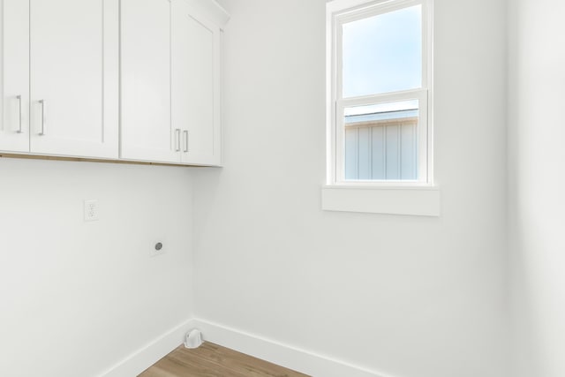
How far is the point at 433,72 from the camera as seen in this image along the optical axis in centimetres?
147

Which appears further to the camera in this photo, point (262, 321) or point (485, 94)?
point (262, 321)

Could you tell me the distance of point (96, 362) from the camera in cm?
158

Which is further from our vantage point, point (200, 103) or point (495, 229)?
point (200, 103)

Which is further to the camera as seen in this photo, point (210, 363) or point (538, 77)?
point (210, 363)

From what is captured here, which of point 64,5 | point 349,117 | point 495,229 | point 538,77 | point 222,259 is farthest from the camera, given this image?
point 222,259

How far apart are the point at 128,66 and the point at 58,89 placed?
1.18 ft

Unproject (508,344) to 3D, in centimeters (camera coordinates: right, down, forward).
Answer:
(108, 75, 134)

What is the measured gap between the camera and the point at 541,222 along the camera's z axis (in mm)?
921

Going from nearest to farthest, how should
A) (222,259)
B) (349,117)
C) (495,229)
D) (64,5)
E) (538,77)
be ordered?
(538,77) < (64,5) < (495,229) < (349,117) < (222,259)

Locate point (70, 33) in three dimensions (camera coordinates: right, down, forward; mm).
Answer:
(-867, -631, 1146)

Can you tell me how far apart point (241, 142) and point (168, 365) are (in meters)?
1.57

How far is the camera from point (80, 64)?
46.7 inches

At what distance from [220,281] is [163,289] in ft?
1.29

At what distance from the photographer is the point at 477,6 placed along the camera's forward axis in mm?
1351

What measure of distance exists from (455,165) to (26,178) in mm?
2053

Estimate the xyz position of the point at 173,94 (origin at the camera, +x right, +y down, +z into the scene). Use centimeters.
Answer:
(-63, -55, 163)

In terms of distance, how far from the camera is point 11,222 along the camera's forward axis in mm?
1244

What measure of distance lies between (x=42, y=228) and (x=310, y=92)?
160 cm

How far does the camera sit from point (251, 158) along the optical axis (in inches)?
76.7

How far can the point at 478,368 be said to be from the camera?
4.58ft

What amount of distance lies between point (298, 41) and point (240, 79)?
0.47 m

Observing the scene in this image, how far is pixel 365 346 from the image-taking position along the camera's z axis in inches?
64.7
